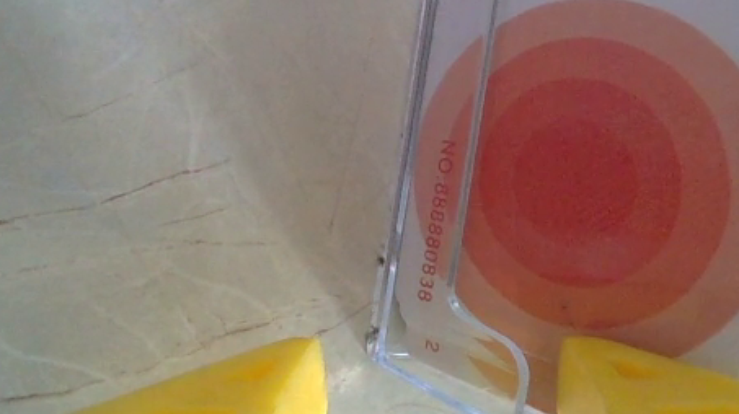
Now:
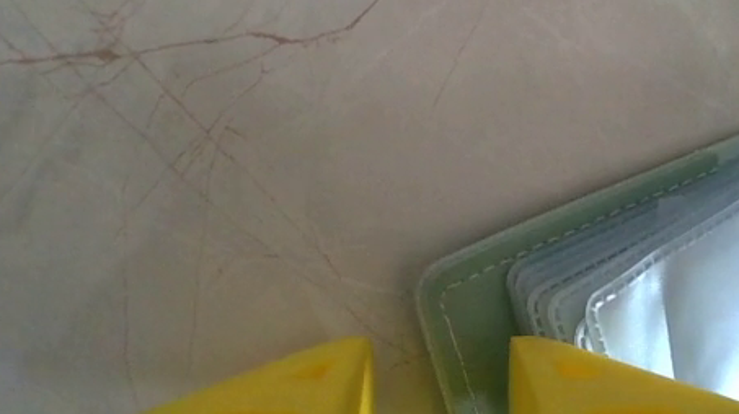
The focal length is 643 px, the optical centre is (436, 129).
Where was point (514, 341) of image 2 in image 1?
on the gripper
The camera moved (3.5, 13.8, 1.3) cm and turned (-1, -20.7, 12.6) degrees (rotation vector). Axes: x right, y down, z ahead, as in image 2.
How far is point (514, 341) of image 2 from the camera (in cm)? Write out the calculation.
Match in image 1: it moves with the camera, so can't triangulate
Estimated depth ≈ 8.7 cm
